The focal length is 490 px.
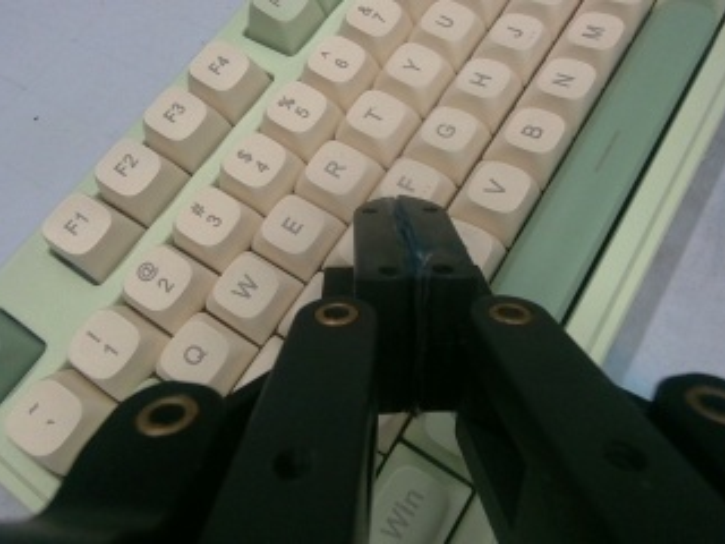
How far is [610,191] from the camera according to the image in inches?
4.50

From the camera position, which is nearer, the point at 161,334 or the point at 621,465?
the point at 621,465

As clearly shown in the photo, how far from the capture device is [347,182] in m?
0.124

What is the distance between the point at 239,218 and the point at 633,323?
106mm

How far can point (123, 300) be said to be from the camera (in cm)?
12.5

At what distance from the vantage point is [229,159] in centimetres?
12.6

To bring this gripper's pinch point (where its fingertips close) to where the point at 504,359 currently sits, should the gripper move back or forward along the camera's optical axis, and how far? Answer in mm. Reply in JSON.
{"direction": "back", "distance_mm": 41}

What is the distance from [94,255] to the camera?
0.401 feet

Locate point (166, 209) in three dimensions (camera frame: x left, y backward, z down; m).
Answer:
(0.052, -0.131, -0.017)

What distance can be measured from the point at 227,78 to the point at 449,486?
0.384 feet

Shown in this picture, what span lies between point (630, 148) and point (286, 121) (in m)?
0.086

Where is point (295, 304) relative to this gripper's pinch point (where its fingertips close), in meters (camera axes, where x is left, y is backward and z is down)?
(0.022, -0.008, 0.012)

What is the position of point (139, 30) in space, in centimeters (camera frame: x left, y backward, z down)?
(9.5, -20.9, -10.2)

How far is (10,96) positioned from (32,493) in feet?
0.563

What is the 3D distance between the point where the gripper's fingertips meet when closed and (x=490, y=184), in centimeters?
3.2

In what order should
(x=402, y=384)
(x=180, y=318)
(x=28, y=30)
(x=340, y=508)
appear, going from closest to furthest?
(x=340, y=508) → (x=402, y=384) → (x=180, y=318) → (x=28, y=30)

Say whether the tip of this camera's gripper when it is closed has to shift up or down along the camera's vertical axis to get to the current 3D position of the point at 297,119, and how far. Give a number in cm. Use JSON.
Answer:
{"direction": "up", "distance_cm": 3.6}

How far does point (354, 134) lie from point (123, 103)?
11.6cm

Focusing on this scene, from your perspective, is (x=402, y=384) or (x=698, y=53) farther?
(x=698, y=53)

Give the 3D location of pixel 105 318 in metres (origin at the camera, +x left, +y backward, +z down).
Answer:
(0.059, -0.114, 0.011)

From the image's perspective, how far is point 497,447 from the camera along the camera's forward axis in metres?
0.075

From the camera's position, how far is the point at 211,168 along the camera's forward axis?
13.4 cm

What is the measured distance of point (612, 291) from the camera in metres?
0.113

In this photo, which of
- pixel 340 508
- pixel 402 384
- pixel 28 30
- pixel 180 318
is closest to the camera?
pixel 340 508

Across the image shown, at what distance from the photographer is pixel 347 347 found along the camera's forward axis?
0.069 metres

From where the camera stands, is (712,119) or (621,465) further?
(712,119)
